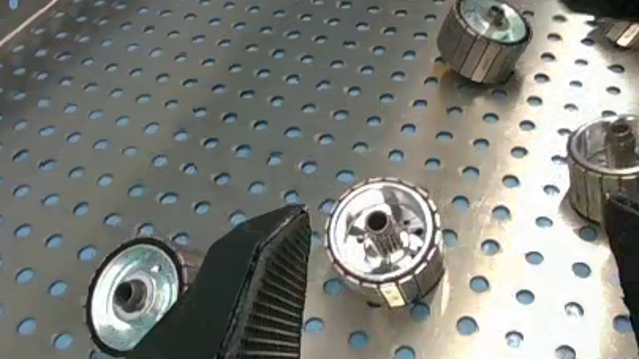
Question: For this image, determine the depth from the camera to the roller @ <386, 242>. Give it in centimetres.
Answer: About 20.4 cm.

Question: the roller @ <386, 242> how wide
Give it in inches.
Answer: 1.5 in wide.

